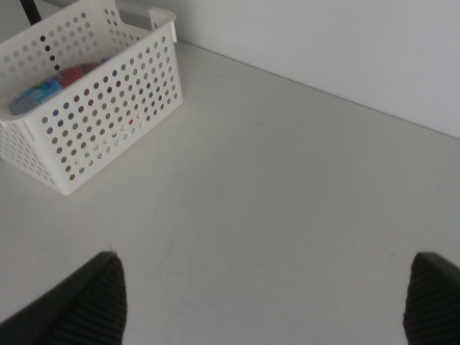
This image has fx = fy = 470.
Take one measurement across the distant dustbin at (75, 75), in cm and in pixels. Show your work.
Real span ~ 22.2 cm
Opposite edges: (35, 23), (130, 146)
Span in the image = sqrt((130 - 35)**2 + (146 - 23)**2) = 155 px
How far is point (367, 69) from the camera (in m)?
0.64
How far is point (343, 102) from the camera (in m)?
0.70
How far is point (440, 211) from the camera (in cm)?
52.5
